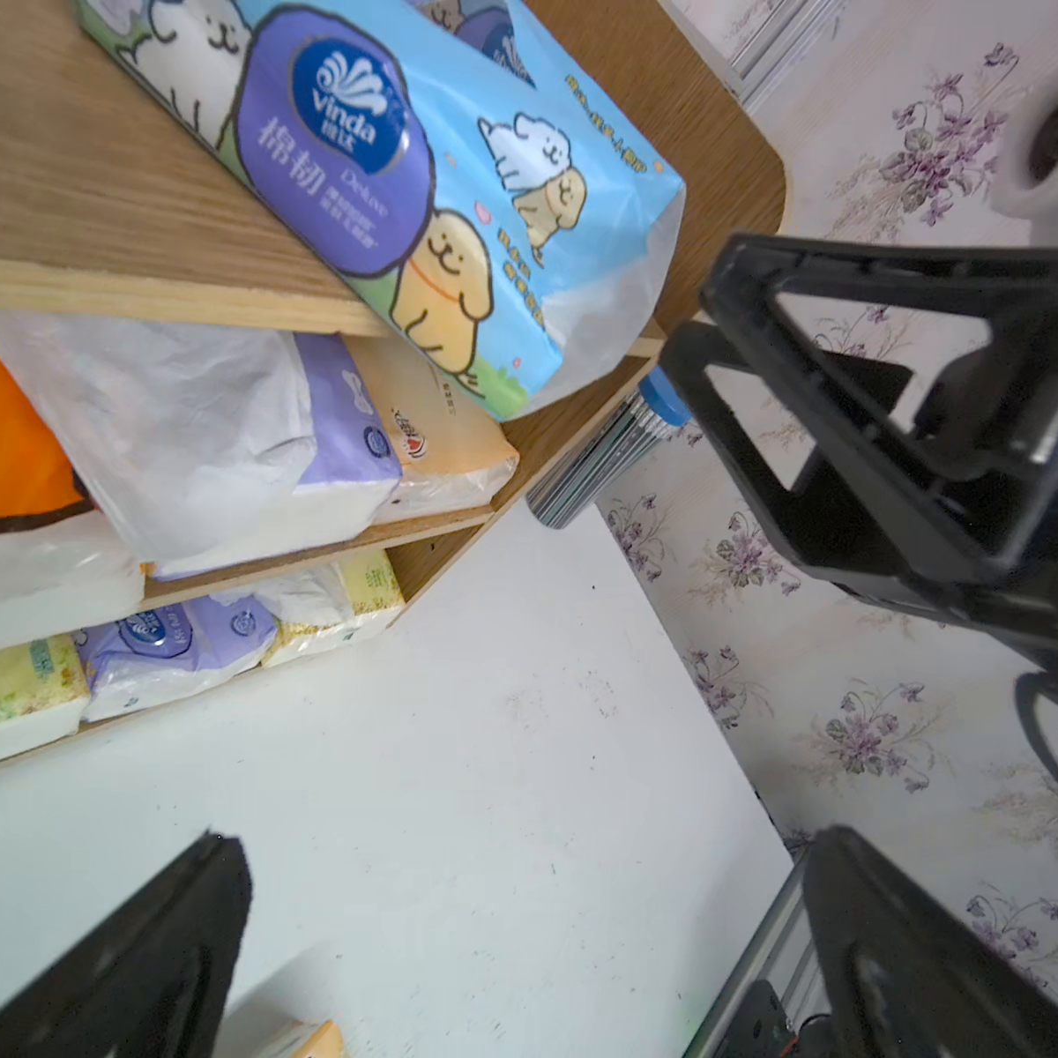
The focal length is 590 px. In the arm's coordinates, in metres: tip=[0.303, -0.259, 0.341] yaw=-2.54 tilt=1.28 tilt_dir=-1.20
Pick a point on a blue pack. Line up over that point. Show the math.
Blue pack: pixel (420, 134)
Spot straight below the gripper: (119, 1017)
Gap right in the image ≈ -0.056 m, after correcting for the viewing angle (in raw pixels, the point is right of the landing spot)
Gap up in the image ≈ 0.122 m
Image right, in the arm's axes = (cos(yaw), sin(yaw)) = (cos(-2.54), sin(-2.54)) = (-0.824, -0.566)
Image up, in the arm's axes = (-sin(yaw), cos(yaw)) = (0.566, -0.824)
Move = gap right · image right + gap up · image up = -0.056 · (-0.824, -0.566) + 0.122 · (0.566, -0.824) = (0.115, -0.069) m
Goal = tip + move = (0.303, -0.259) + (0.115, -0.069) = (0.418, -0.328) m
Length of the move = √(0.115² + (-0.069)²) = 0.134 m
Already lined up (within 0.02 m)? 0.134 ≥ 0.02, so no
